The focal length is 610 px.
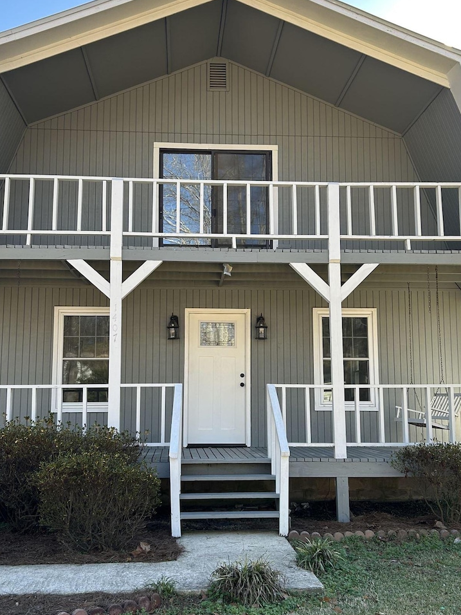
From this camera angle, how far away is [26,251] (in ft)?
25.2

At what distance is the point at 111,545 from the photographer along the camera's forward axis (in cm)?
604

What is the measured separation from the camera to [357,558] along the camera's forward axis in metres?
5.96

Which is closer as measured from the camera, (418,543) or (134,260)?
(418,543)

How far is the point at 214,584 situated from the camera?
4886 mm

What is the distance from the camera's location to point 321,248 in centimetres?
995

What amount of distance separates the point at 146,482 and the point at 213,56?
7.11 metres

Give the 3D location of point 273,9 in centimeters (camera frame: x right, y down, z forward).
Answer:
(61, -419, 858)

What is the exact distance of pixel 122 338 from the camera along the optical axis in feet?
31.1

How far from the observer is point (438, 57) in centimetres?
817

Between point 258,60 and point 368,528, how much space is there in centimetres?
718

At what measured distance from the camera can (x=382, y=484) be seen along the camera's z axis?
9.25 metres

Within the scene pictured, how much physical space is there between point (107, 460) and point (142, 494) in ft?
1.63

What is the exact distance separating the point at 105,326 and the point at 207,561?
4.84m

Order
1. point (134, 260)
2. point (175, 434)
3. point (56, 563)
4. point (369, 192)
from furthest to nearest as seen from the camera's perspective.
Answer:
point (369, 192)
point (134, 260)
point (175, 434)
point (56, 563)

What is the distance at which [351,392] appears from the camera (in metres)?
9.81

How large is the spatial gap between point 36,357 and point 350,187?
221 inches

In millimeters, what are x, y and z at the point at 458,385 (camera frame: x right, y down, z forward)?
(3126, 1065, 8330)

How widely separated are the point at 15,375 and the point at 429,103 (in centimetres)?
747

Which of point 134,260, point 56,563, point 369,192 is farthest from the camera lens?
point 369,192

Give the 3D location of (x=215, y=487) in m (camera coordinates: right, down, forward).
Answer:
(-0.19, 2.30, 7.74)

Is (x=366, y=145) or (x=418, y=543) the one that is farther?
(x=366, y=145)

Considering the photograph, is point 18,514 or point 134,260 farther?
point 134,260
